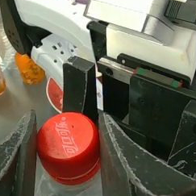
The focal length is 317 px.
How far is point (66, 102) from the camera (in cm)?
22.2
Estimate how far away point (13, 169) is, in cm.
8.8
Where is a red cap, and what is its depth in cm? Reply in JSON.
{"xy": [68, 144], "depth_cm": 13.8}
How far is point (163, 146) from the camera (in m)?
0.214
